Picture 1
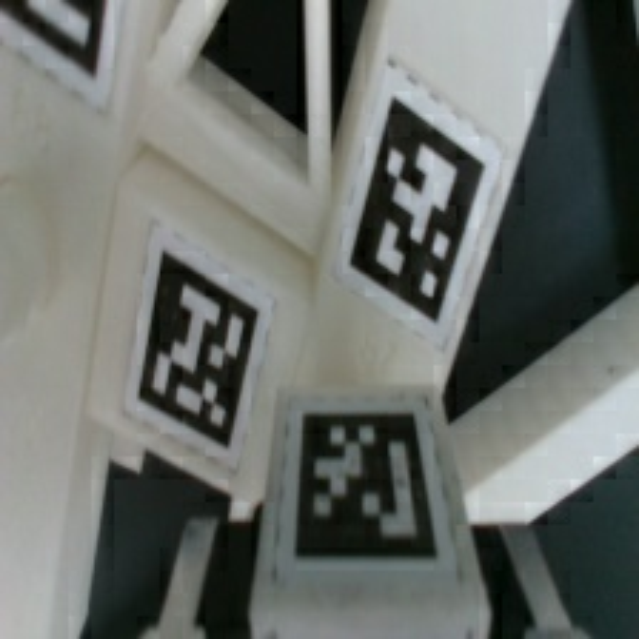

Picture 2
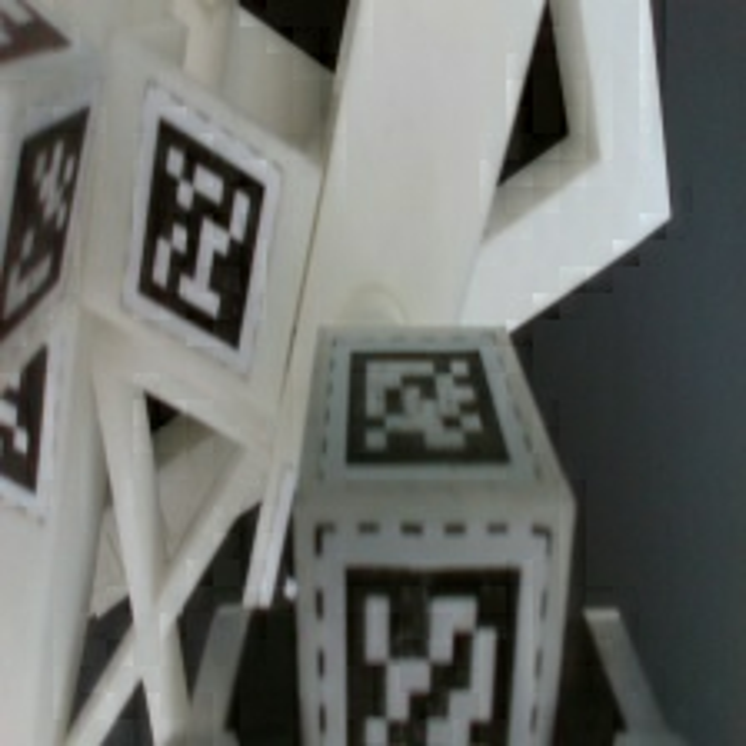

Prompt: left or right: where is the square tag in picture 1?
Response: Left

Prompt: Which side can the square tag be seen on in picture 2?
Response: Left

